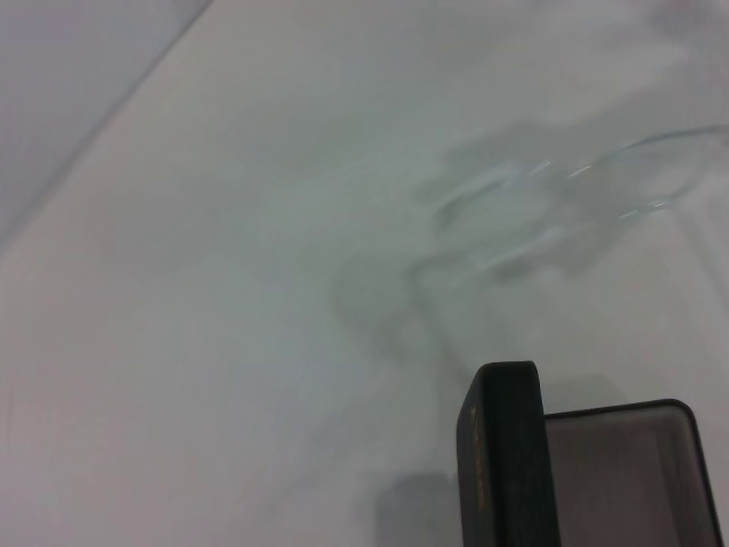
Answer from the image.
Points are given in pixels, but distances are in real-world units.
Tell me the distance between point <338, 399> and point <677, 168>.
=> 22.4 cm
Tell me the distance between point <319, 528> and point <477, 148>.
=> 22.7 cm
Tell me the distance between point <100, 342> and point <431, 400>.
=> 17.1 cm
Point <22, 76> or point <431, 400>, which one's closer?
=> point <431, 400>
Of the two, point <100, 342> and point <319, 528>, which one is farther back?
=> point <100, 342>
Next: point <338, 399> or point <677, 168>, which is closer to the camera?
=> point <338, 399>
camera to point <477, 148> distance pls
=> 40.3 cm
